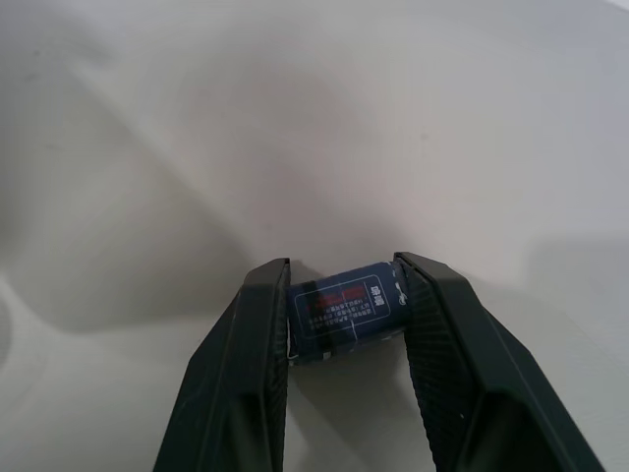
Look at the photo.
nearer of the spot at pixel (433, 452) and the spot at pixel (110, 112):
spot at pixel (433, 452)
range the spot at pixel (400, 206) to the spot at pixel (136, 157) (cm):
8.6
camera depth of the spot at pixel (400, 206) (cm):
12.3
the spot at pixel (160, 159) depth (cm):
12.4
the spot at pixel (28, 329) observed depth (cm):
10.2
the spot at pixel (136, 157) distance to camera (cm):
12.4
